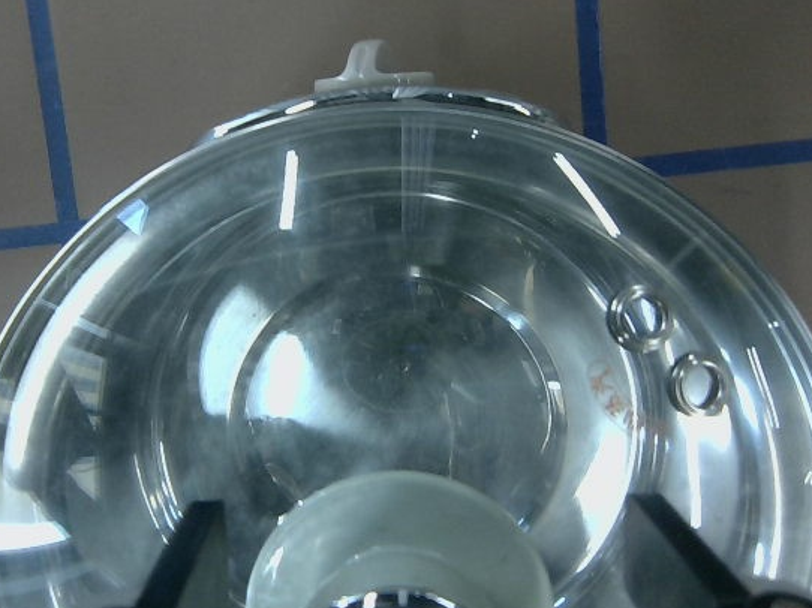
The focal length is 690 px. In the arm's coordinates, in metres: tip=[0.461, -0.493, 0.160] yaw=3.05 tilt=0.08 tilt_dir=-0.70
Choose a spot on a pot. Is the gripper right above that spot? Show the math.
Pot: pixel (397, 289)
Where the gripper would land: (421, 514)
Error right in the image ≈ -0.008 m
Error up in the image ≈ 0.041 m
Image right, in the arm's axes = (cos(yaw), sin(yaw)) = (cos(3.05), sin(3.05)) = (-0.996, 0.091)
Image up, in the arm's axes = (-sin(yaw), cos(yaw)) = (-0.091, -0.996)
Move = error right × image right + error up × image up = -0.008 × (-0.996, 0.091) + 0.041 × (-0.091, -0.996) = (0.004, -0.042) m
New position = tip + move = (0.461, -0.493) + (0.004, -0.042) = (0.465, -0.535) m
Length of the move = √(0.004² + (-0.042)²) = 0.042 m
Lined up (within 0.02 m)? 0.042 ≥ 0.02, so no
